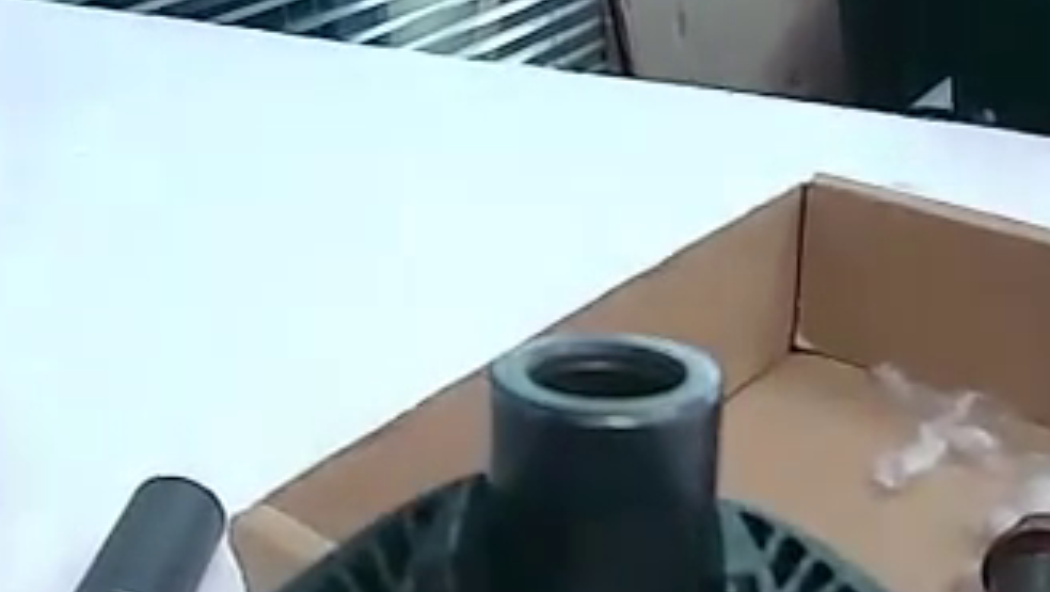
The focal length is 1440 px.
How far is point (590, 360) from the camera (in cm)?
12.2
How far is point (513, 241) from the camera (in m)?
0.407
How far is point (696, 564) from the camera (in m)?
0.115
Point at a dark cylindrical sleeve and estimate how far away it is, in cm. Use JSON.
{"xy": [606, 449], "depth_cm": 10.8}
